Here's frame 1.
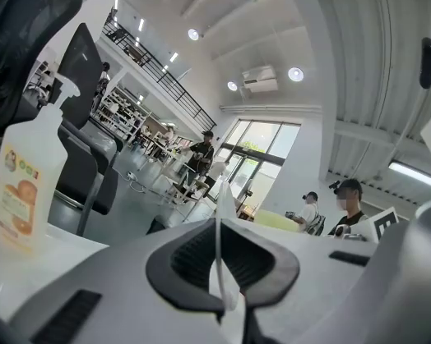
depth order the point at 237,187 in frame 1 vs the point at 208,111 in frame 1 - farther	The point at 208,111 in frame 1.
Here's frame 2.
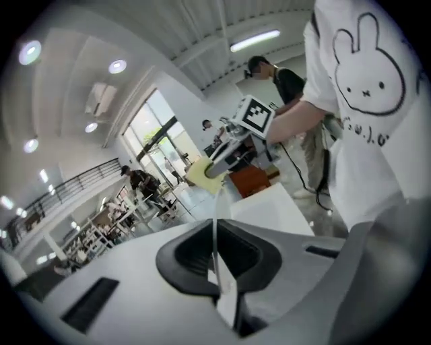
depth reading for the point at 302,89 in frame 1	3.4 m.
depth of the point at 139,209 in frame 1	1.4 m.
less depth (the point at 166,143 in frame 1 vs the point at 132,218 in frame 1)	The point at 132,218 in frame 1.
